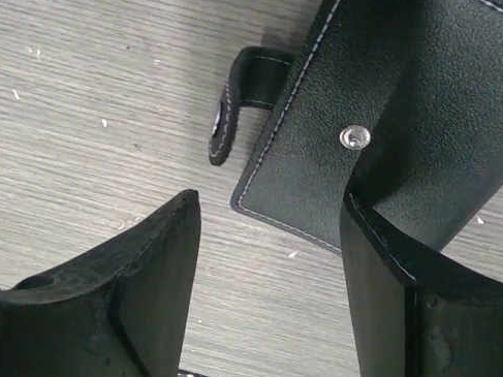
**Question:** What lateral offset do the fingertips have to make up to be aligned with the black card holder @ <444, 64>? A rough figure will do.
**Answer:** Roughly 2 in to the right for the black card holder @ <444, 64>.

